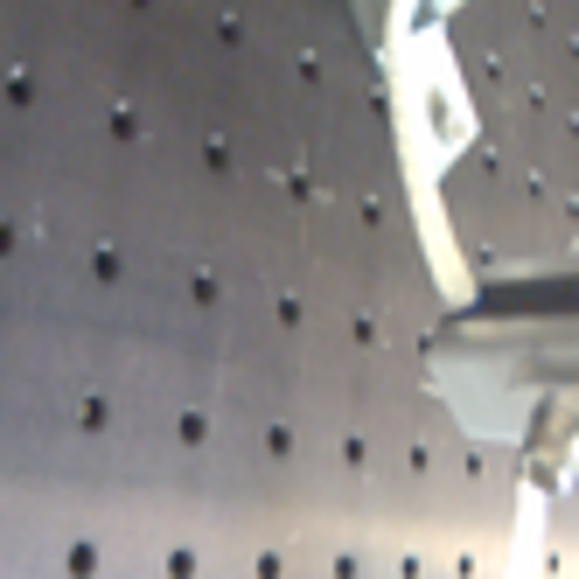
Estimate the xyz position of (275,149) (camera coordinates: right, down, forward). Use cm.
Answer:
(-0.4, -2.6, 18.4)

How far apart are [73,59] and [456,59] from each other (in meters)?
0.124

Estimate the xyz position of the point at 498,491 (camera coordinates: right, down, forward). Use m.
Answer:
(0.068, 0.049, 0.230)

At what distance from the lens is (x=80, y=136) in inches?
6.11

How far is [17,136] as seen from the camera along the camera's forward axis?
0.147m

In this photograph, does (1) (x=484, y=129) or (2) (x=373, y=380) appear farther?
(1) (x=484, y=129)

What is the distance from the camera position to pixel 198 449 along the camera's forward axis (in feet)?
0.554

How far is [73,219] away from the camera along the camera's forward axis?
0.504 feet

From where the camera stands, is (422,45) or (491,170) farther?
(491,170)

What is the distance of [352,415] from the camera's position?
0.195m

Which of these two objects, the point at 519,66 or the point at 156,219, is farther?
the point at 519,66

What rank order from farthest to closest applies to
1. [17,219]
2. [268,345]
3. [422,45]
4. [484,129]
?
[484,129], [422,45], [268,345], [17,219]

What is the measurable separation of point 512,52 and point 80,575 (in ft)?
0.618

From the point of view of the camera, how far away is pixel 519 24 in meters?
0.246

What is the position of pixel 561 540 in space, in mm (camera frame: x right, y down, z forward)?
(100, 69, 250)

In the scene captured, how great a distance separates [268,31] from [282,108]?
0.051 feet

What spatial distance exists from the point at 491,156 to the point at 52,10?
14.6 cm

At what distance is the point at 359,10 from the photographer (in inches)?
7.84

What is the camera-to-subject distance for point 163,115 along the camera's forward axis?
0.548ft

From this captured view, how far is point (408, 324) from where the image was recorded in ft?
0.684

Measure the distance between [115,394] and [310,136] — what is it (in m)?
0.073

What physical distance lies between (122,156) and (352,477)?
0.088 m

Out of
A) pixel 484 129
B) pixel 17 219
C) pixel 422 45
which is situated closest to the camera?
pixel 17 219
